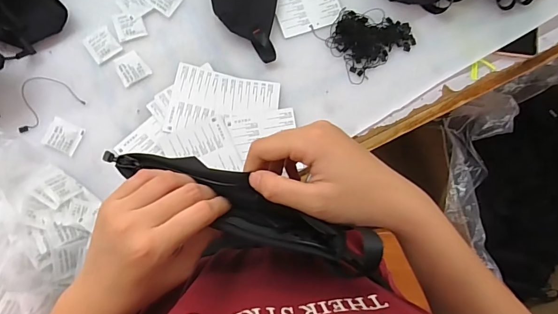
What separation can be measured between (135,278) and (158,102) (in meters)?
0.33

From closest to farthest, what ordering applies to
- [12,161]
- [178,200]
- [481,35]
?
1. [178,200]
2. [12,161]
3. [481,35]

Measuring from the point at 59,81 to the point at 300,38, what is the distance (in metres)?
0.34

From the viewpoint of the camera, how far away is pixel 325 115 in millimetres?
560

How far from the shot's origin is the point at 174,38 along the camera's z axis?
0.54 meters

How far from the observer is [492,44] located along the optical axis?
58.9 centimetres

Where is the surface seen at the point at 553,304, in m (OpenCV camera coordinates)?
(0.693, 0.373, 0.945)

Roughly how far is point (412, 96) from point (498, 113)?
0.28m

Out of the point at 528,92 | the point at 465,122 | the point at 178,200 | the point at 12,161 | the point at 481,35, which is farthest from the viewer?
the point at 528,92

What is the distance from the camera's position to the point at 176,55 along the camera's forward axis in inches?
21.20

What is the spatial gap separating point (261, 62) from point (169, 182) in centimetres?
32.8

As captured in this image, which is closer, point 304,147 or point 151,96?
point 304,147

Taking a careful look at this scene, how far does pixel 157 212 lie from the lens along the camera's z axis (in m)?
0.25

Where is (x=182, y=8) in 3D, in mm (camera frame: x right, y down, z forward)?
(-140, -215, 544)

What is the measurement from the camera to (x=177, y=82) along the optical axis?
0.53 meters

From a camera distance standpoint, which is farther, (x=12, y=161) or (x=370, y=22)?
(x=370, y=22)

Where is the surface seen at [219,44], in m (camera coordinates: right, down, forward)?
(-0.086, -0.163, 0.545)

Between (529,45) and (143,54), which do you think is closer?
(143,54)

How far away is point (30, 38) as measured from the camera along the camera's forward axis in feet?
1.65

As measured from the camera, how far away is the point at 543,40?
0.61m

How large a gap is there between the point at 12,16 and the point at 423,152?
78.1cm

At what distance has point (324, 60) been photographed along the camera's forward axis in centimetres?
56.6

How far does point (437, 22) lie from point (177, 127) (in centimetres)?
43.4
